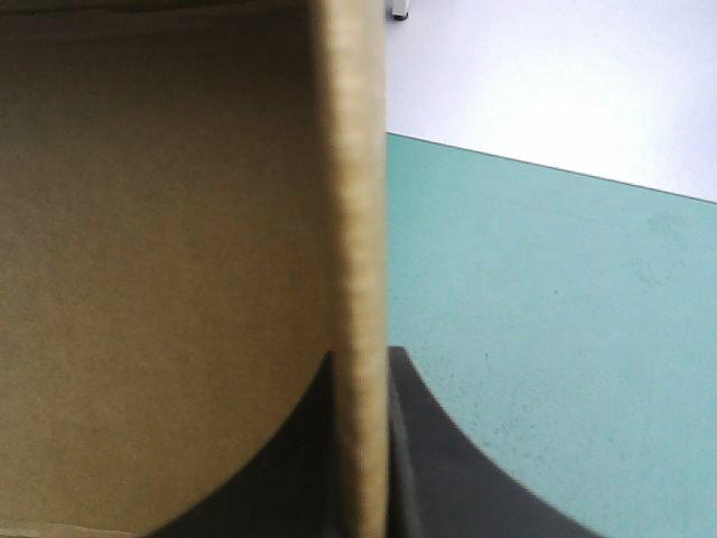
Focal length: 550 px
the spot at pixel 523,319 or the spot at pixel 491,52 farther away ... spot at pixel 491,52
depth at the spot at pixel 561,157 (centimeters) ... 58.0
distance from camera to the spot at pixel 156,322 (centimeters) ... 17.5
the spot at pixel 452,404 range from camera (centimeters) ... 44.4
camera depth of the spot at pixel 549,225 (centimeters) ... 53.2
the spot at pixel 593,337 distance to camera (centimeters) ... 46.9
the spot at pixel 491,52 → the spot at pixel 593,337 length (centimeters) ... 37.3
